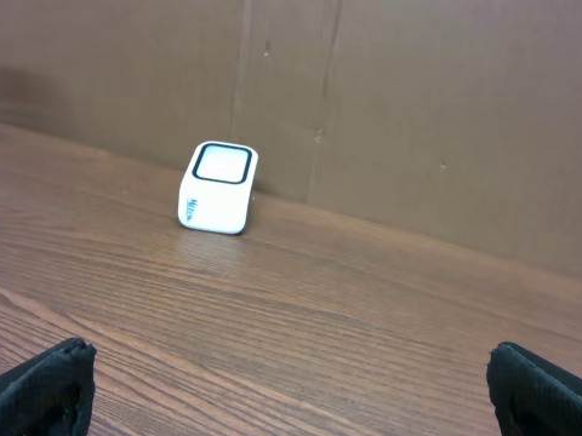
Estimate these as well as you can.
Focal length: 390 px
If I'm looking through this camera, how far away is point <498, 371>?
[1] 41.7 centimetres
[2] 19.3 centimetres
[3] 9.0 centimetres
3
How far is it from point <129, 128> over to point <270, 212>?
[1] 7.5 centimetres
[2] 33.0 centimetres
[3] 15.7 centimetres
2
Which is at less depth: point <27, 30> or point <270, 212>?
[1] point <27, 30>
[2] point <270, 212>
2
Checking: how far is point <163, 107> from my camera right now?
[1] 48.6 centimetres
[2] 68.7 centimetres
2
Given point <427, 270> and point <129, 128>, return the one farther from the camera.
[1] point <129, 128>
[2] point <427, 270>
1
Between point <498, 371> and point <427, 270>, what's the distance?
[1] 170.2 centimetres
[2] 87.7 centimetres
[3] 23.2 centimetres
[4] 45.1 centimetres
4
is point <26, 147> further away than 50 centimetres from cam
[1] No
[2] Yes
2
